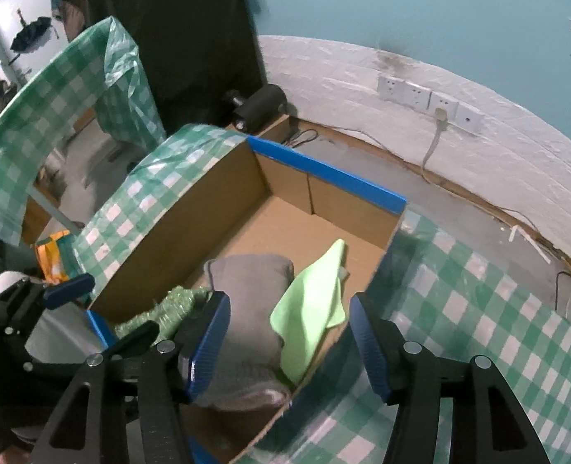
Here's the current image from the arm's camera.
<question>Next: the box seen at (177, 231) or the spot at pixel (463, 205), which is closer to the camera? It may not be in the frame, in which case answer none.</question>
<answer>the box seen at (177, 231)</answer>
<question>Where in the image do you see the light green cloth, and how far from the camera (in mm)? It may not be in the frame, in which case answer none.</question>
<answer>(313, 301), 284 millimeters</answer>
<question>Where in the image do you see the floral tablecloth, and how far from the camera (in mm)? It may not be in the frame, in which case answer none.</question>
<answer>none</answer>
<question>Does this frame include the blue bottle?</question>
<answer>nope</answer>
<question>i need the depth for the spot at pixel (358, 415)</question>
<answer>215 millimeters</answer>
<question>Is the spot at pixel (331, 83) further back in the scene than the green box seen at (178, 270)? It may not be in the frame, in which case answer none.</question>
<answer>none</answer>
